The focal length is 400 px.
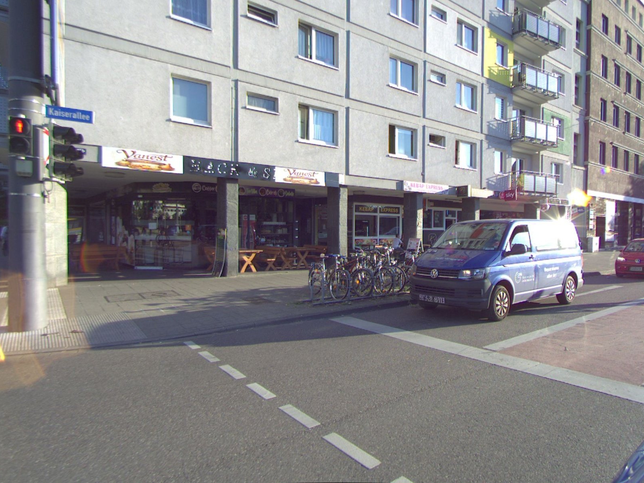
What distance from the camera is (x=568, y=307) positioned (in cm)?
831

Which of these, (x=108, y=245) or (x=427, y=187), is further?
(x=427, y=187)

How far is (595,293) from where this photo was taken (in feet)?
33.3

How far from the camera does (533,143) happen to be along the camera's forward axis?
72.7 ft

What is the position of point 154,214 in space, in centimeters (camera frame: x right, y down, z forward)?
(-688, -106, 1684)

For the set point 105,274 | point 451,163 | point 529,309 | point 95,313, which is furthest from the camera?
point 451,163

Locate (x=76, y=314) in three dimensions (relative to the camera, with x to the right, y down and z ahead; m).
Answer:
(-4.41, 1.26, 7.43)

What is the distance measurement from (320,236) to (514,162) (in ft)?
37.6

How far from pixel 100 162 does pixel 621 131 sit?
3615 centimetres

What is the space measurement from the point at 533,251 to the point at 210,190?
11.0m

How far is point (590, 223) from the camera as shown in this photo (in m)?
27.6

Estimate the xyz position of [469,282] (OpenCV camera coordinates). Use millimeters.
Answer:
(2659, 706, 7079)

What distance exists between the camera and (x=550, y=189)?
22187 mm

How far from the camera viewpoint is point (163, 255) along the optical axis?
56.0 feet

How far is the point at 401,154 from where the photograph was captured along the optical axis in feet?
55.4

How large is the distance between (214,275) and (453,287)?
7.82m

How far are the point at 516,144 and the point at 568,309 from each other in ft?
53.6

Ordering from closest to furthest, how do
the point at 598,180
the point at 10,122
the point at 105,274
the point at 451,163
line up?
the point at 10,122 < the point at 105,274 < the point at 451,163 < the point at 598,180

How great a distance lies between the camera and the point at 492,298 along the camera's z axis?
7.22 m

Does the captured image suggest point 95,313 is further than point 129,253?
No

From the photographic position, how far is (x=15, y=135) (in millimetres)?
6031

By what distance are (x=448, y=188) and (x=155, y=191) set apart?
491 inches

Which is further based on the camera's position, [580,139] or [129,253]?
[580,139]
